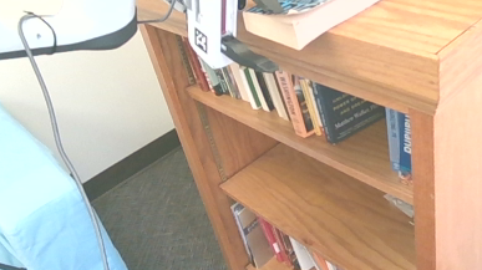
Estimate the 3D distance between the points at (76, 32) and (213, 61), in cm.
18.6
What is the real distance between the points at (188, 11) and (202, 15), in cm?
3.6
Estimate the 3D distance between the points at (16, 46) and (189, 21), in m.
0.22
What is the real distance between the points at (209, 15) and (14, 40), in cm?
23.6
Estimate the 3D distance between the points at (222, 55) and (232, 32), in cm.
3.5
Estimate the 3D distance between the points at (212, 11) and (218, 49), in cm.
5.6
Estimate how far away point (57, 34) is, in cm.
64.9
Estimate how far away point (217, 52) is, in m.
0.69
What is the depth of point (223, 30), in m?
0.68
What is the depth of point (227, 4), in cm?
66.1
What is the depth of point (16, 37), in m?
0.60
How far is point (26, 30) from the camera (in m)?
0.62
